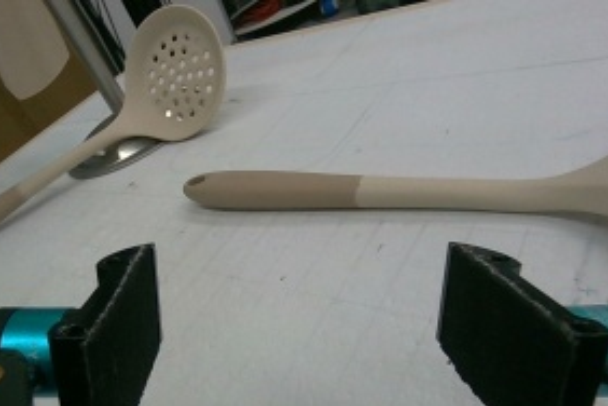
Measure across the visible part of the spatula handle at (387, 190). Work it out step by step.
Physical size ~ 18.4 cm
Endpoints: (184, 189), (552, 192)
Size in pixels = sqrt((552 - 184)**2 + (192 - 189)**2) = 368 px
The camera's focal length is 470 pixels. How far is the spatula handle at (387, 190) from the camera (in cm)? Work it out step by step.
Distance from the camera = focal length * physical size / size in pixels = 470 * 18.4 / 368 = 23.5 cm
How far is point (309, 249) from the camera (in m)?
0.22
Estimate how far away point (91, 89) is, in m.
2.02
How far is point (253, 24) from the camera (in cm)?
273.9
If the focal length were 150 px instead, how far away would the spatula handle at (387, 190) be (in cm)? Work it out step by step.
Distance from the camera = focal length * physical size / size in pixels = 150 * 18.4 / 368 = 7.5 cm
